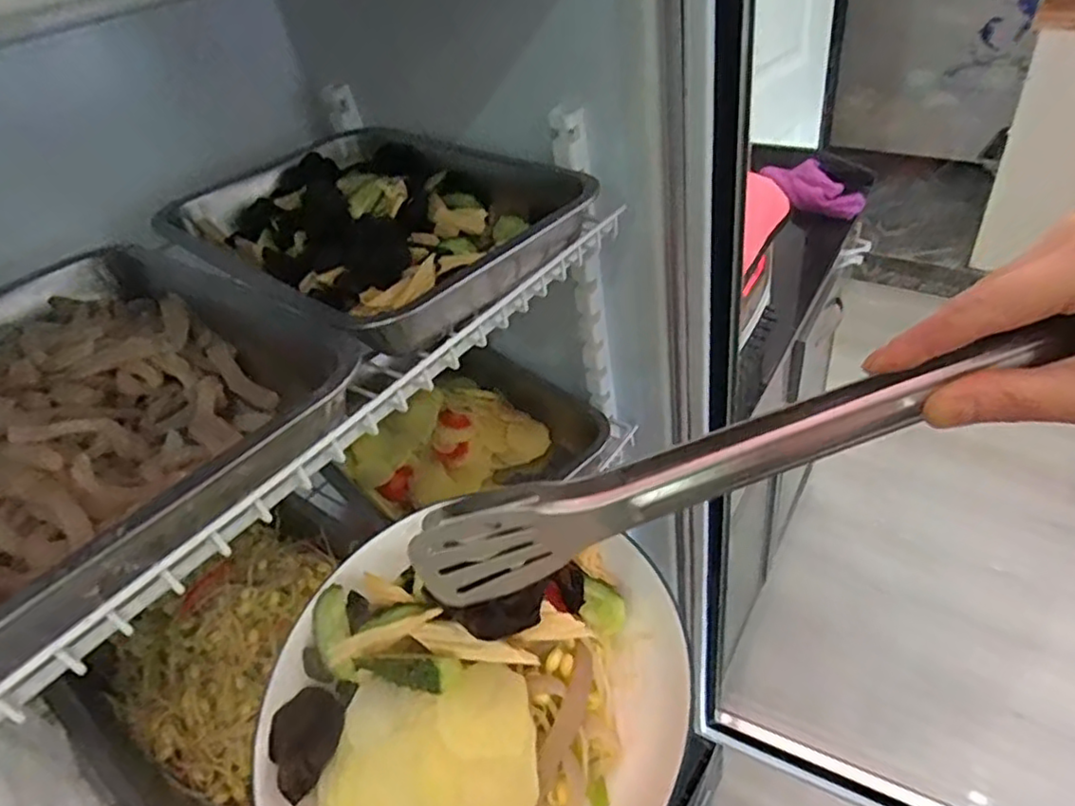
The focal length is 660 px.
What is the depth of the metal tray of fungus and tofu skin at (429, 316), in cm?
50.5
